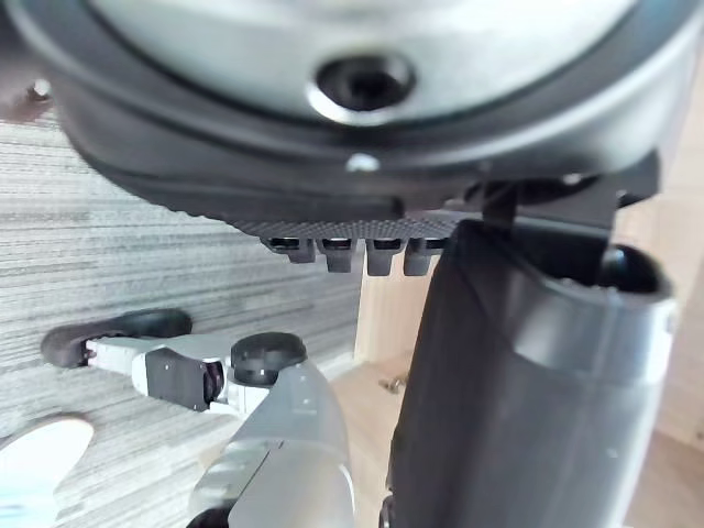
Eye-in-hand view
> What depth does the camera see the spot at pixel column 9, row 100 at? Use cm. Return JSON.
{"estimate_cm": 7.5}
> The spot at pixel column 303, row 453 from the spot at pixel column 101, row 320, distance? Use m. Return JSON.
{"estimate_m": 0.454}
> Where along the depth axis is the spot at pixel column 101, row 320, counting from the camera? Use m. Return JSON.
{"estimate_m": 0.521}
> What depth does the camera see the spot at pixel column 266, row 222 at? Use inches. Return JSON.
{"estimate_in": 3.1}
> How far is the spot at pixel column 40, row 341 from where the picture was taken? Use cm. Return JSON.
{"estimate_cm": 47.5}
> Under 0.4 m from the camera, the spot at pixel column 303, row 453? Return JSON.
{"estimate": true}
